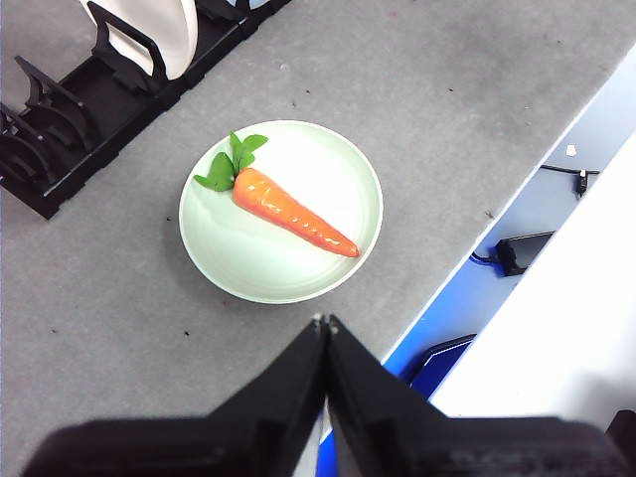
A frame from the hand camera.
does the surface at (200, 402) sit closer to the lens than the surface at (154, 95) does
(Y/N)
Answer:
Y.
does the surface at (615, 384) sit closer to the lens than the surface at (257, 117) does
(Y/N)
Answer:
Y.
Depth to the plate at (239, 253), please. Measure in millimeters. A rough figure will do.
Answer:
Approximately 449 mm.
